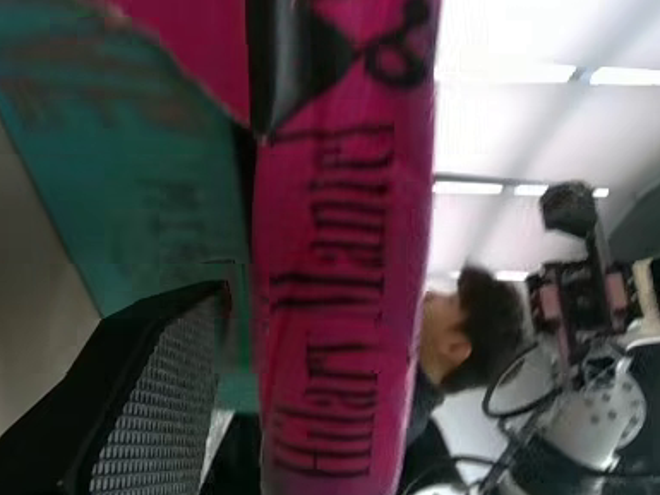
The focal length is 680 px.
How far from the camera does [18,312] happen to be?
10.9 cm

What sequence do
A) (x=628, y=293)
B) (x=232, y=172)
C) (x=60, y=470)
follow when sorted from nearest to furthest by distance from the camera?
1. (x=60, y=470)
2. (x=232, y=172)
3. (x=628, y=293)

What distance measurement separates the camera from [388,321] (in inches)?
3.70

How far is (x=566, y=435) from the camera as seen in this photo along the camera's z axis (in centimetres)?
40.7

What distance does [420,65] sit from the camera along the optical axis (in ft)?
0.24

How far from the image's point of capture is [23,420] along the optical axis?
0.222ft

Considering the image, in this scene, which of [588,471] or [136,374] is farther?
[588,471]

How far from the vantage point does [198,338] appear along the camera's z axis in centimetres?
9.1

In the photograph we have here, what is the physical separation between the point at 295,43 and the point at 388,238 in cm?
2.6

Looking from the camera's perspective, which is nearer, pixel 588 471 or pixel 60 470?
pixel 60 470

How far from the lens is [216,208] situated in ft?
0.33

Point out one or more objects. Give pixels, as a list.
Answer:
- person (455, 321)

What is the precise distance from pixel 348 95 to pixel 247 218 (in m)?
0.03

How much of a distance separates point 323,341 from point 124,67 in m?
0.04

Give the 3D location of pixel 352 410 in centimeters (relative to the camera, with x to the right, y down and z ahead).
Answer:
(0.4, 2.5, 10.3)

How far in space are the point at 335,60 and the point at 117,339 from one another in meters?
0.04

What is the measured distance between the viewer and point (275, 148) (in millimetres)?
81

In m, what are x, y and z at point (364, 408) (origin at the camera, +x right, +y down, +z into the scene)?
(0.005, 0.024, 0.103)
